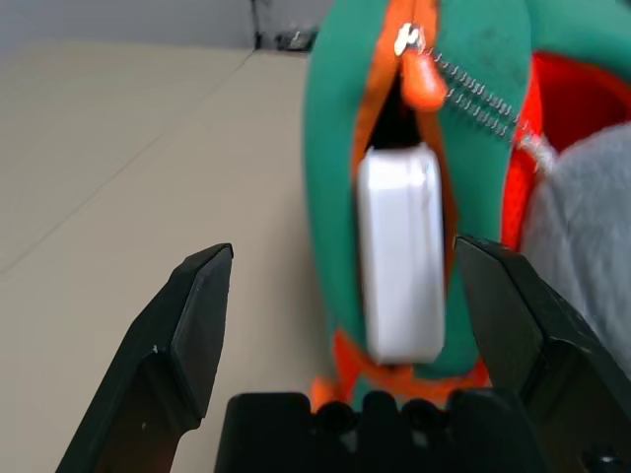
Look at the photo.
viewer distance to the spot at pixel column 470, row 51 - 14.4cm
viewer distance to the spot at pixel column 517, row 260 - 9.6cm
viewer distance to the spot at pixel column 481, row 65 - 14.4cm
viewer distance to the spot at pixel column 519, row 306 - 8.4cm
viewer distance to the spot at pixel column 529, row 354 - 7.8cm
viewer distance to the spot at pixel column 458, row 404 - 6.3cm
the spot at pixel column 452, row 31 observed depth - 14.5cm
